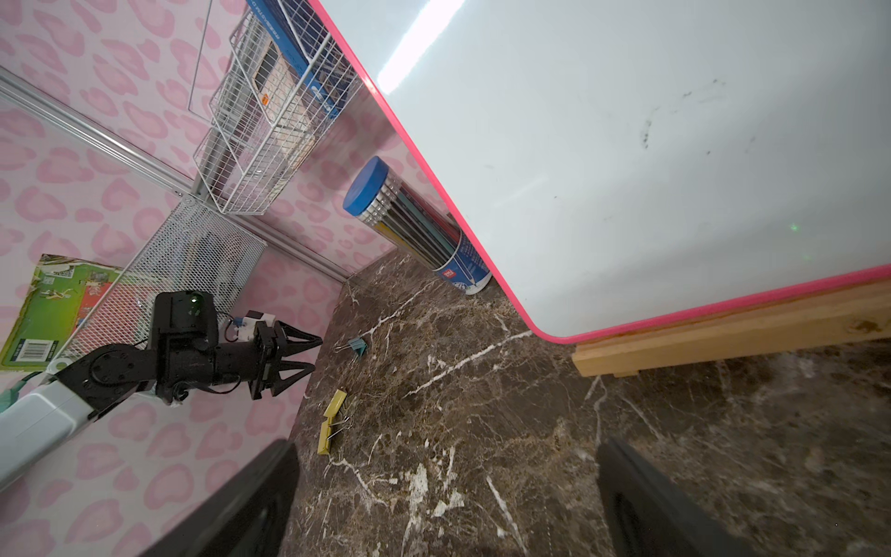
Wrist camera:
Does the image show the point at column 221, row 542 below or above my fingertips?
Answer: below
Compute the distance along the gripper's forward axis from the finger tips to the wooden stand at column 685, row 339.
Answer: around 89 mm
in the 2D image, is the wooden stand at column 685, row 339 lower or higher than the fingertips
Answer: higher
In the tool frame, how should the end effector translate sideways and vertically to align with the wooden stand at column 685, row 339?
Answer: 143 mm right, then 24 mm down
